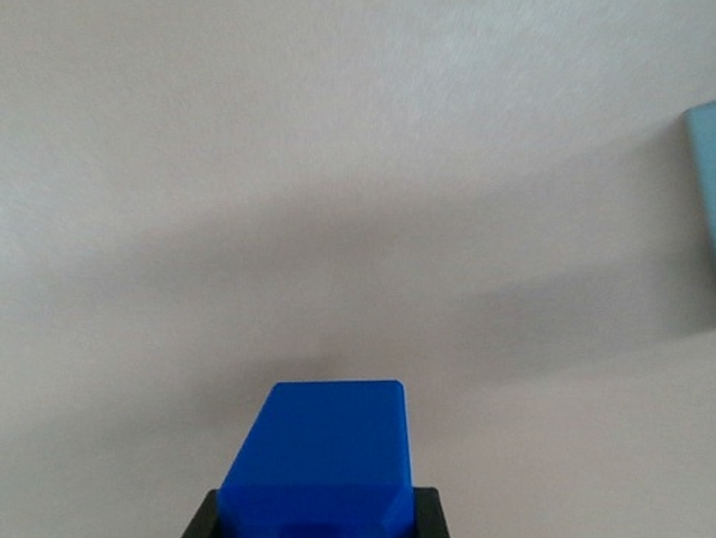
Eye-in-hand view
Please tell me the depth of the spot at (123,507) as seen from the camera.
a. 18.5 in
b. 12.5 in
b. 12.5 in

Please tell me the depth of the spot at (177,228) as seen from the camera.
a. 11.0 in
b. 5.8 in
a. 11.0 in

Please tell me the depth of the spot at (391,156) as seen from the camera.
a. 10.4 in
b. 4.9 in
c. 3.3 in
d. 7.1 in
a. 10.4 in

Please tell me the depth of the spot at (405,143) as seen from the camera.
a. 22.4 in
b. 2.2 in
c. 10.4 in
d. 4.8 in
c. 10.4 in

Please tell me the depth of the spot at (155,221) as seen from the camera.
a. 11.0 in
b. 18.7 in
a. 11.0 in

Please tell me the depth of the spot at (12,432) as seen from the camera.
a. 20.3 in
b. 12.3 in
b. 12.3 in

